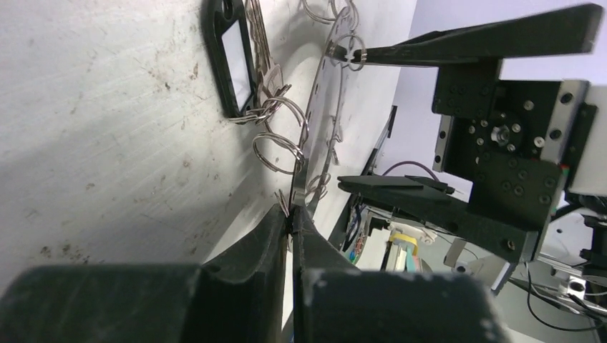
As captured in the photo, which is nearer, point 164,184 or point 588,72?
point 164,184

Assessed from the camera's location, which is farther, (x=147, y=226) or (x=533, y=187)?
(x=533, y=187)

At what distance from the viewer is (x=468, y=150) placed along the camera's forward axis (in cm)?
23.1

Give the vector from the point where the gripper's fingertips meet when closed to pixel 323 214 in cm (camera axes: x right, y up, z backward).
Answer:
(3.0, -2.7, -19.9)

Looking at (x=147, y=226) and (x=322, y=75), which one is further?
(x=322, y=75)

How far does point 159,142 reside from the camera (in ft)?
0.291

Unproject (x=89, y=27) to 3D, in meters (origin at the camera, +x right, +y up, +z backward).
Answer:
(-0.043, 0.030, -0.062)

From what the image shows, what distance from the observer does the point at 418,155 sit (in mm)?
836

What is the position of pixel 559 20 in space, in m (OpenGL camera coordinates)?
(0.128, 0.077, -0.152)

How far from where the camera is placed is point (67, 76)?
61 mm

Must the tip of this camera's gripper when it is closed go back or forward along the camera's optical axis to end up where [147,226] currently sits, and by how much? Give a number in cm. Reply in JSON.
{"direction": "back", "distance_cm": 5.5}

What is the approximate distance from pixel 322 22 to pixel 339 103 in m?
0.085

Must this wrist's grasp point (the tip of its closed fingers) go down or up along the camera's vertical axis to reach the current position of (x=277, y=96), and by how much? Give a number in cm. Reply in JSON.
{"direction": "up", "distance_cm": 5.3}

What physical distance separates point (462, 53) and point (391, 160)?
715 mm

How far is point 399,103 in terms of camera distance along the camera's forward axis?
781mm

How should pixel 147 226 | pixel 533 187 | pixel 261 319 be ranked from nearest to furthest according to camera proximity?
pixel 261 319 < pixel 147 226 < pixel 533 187

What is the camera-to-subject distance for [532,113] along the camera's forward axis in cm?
18.8

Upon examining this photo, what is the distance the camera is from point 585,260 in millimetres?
441

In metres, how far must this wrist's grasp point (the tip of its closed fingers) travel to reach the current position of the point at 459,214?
0.119

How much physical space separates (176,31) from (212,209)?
6.8 centimetres

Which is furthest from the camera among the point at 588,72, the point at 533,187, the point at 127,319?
the point at 588,72

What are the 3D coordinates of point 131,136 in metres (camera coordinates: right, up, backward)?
(-0.044, 0.010, -0.079)

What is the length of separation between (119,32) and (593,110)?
21.9 cm

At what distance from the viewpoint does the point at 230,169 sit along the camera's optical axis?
0.130 m

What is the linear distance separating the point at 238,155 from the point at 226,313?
9.2 centimetres

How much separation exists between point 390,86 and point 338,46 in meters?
0.403

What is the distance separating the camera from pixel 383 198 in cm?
21.7
